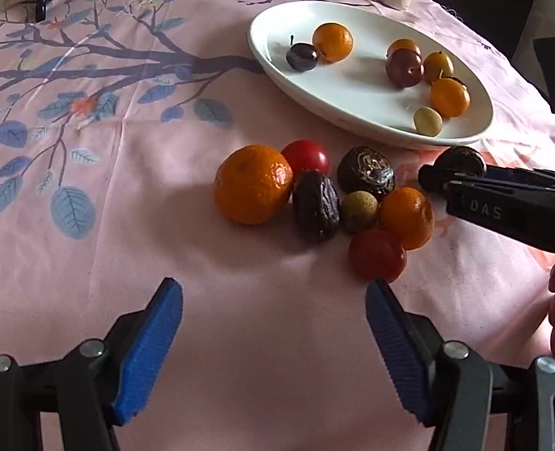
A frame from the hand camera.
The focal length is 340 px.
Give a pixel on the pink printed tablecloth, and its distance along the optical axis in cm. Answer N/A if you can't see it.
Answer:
(52,231), 16.8 cm
